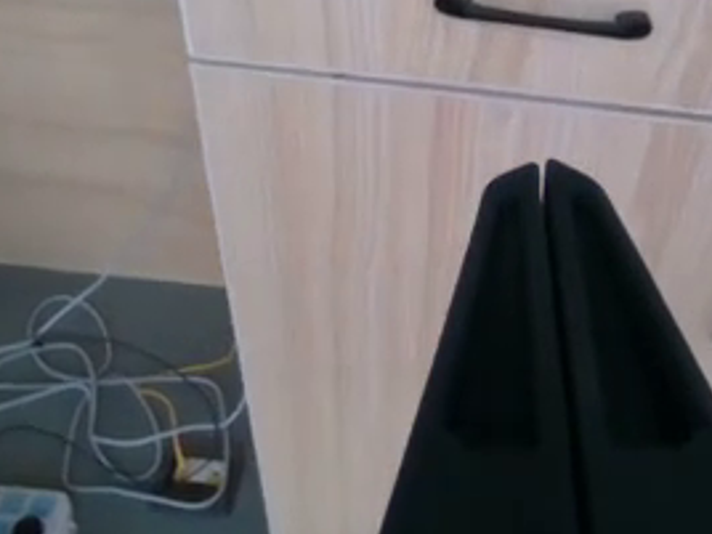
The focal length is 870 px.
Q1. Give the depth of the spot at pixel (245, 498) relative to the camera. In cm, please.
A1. Its depth is about 123.2 cm.

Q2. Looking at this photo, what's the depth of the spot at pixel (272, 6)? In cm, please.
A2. Maybe 52.9 cm.

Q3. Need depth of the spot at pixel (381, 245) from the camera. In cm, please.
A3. It's 66.2 cm away.

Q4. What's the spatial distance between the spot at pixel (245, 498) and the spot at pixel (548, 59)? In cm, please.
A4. Around 87.3 cm, point to point.

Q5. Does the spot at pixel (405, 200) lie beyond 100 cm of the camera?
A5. nope

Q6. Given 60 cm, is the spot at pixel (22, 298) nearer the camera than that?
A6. nope

